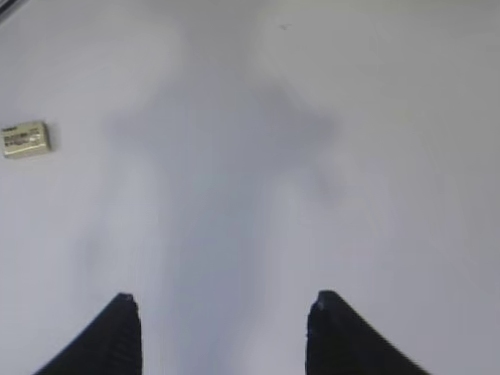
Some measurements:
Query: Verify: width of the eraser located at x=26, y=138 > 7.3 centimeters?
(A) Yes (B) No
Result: B
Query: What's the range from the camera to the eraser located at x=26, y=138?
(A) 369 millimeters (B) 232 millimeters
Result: A
